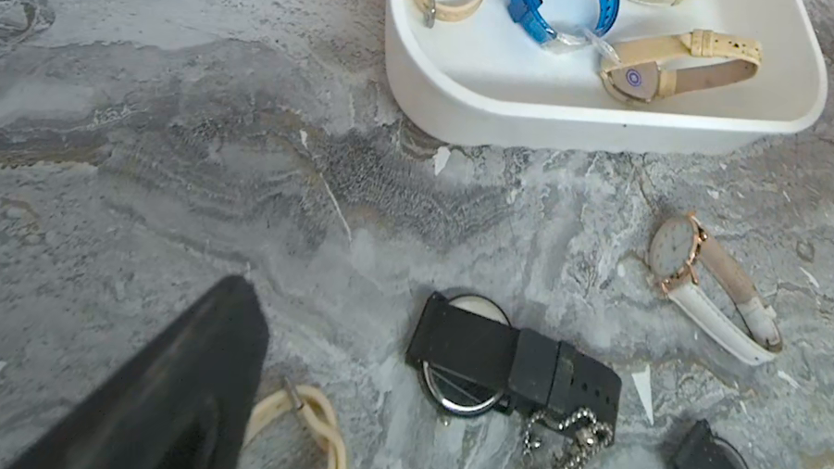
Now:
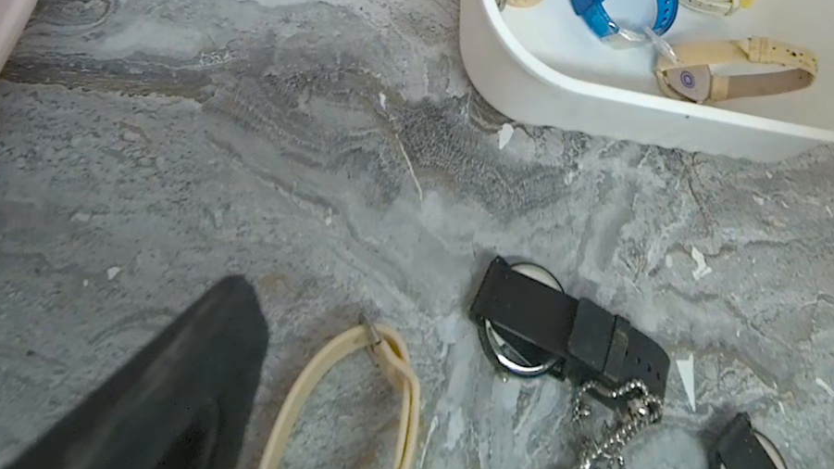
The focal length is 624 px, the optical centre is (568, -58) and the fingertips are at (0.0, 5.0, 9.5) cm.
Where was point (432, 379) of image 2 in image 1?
[368, 433]
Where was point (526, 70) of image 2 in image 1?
[448, 97]
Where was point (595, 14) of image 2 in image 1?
[532, 20]
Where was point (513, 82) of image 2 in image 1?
[440, 108]
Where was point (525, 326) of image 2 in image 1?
[464, 365]
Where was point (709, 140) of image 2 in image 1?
[656, 141]
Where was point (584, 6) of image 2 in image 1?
[520, 13]
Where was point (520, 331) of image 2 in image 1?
[460, 371]
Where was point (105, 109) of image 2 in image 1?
out of view
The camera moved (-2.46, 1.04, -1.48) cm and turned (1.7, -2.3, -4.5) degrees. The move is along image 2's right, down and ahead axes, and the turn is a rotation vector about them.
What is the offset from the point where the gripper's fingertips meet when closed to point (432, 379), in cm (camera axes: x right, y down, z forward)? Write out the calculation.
Same point in image 1: (368, 433)
Lens distortion: small
With the camera's turn undone = (368, 433) rotated by (-1.7, 2.3, 4.5) degrees = (352, 440)
Disparity in x = 352 − 432 = -80 px
Pixels from centre = 352 − 568 = -216 px
Depth = (focal length × move right − pixels from centre × move ahead) ÷ disparity = (624 × (-2.46) − (-216) × (-1.48)) ÷ (-80) = (-1535.04 − 319.68) ÷ (-80) = -1854.72 ÷ (-80) = 23.2 cm
Right of the camera ≈ -5.1 cm
Down from the camera ≈ 15.2 cm
From the fingertips = (right, down, depth) − fingertips = (-5.1, 15.2, 23.2) − (0.0, 5.0, 9.5) = (-5.1, 10.2, 13.7) cm
Between the fingers? no
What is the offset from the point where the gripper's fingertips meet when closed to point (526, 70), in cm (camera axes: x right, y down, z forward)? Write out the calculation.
Same point in image 1: (448, 97)
Lens distortion: small
With the camera's turn undone = (448, 97) rotated by (-1.7, 2.3, 4.5) degrees = (460, 107)
Disparity in x = 460 − 526 = -66 px
Pixels from centre = 460 − 568 = -108 px
Depth = (focal length × move right − pixels from centre × move ahead) ÷ disparity = (624 × (-2.46) − (-108) × (-1.48)) ÷ (-66) = (-1535.04 − 159.84) ÷ (-66) = -1694.88 ÷ (-66) = 25.7 cm
Right of the camera ≈ -1.8 cm
Down from the camera ≈ 5.0 cm
From the fingertips = (right, down, depth) − fingertips = (-1.8, 5.0, 25.7) − (0.0, 5.0, 9.5) = (-1.8, 0.0, 16.2) cm
Between the fingers? no
